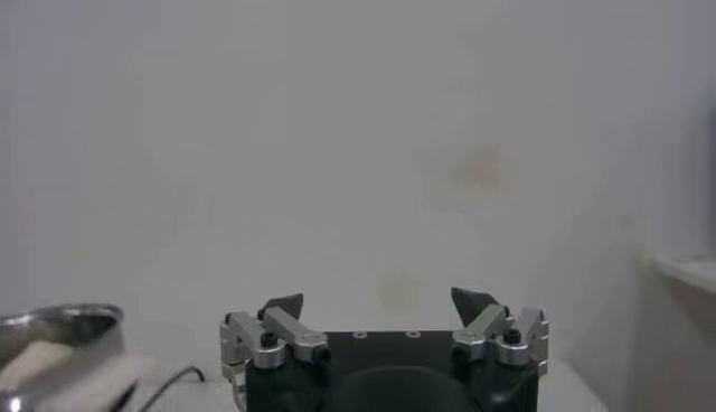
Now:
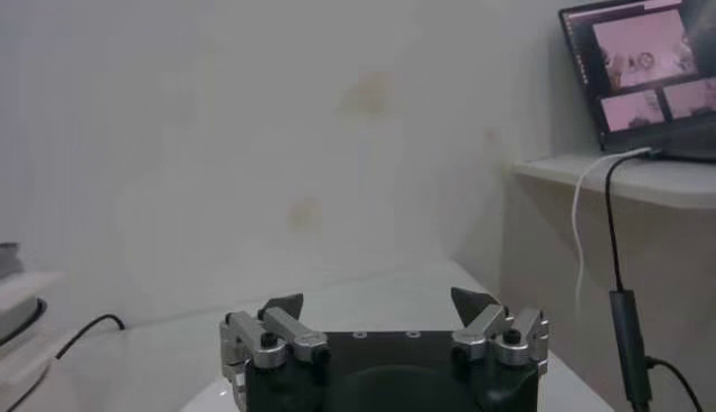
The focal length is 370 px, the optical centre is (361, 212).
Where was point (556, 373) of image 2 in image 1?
out of view
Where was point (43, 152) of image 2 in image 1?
[159, 205]
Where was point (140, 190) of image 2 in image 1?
[238, 249]
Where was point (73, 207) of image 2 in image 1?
[177, 259]
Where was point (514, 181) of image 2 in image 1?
[656, 280]
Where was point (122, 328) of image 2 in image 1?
[202, 380]
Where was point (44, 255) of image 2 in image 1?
[147, 301]
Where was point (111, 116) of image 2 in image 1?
[221, 176]
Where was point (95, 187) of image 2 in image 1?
[199, 242]
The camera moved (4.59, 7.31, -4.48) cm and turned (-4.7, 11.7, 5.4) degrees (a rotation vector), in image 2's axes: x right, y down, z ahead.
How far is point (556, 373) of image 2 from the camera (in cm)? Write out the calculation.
In image 1: out of view, so can't triangulate
Estimated depth ≈ 37.2 cm
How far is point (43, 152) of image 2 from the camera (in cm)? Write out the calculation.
In image 1: (159, 205)
Lens distortion: small
Without the rotation = (159, 205) rotated by (4.7, -11.7, -5.4) degrees = (45, 197)
Shift in y = 197 - 152 = 45 px
Pixels from centre = 197 - 212 = -15 px
Depth = (focal length × move down - pixels from centre × move ahead) / shift = (370 × 7.31 - (-15) × (-4.48)) / 45 = (2704.7 - 67.2) / 45 = 2637.5 / 45 = 58.6 cm
